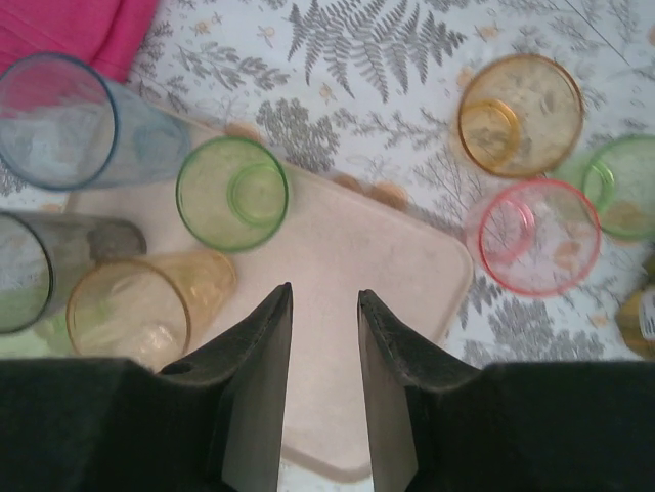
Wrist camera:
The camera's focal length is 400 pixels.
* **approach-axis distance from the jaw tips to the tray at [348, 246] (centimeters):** 16.1
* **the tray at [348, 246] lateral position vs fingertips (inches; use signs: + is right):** +0.7
